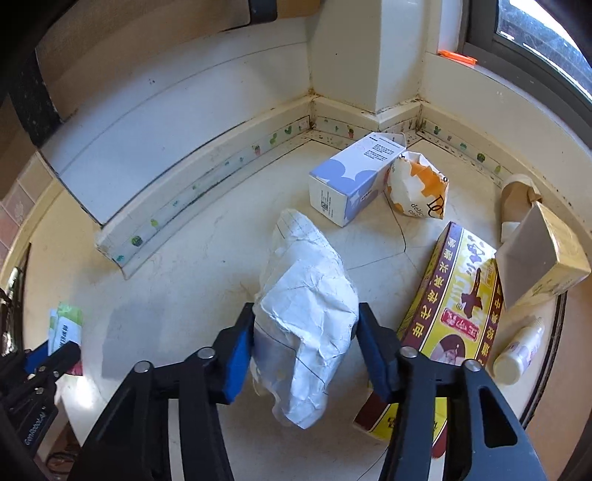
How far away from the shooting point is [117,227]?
0.165 m

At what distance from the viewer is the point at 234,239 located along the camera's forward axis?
0.521 ft

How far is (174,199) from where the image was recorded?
188 millimetres

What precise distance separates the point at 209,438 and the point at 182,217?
0.176m

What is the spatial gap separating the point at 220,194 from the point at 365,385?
180mm

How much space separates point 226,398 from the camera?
0.060 metres

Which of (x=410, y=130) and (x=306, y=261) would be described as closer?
(x=306, y=261)

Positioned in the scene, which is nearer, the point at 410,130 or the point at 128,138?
the point at 128,138

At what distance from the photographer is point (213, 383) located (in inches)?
2.48

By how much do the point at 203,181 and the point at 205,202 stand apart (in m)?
0.031

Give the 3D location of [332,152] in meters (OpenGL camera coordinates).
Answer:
(0.027, 0.097, -0.203)

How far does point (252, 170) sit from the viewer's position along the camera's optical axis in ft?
0.646

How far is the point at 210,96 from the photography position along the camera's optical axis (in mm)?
170

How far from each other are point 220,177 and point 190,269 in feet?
0.319

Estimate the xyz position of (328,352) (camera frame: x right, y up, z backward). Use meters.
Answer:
(0.010, -0.040, -0.086)

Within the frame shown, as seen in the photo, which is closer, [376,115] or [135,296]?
[135,296]

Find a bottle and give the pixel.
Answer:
[518, 352]

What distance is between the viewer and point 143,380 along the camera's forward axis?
0.178 feet
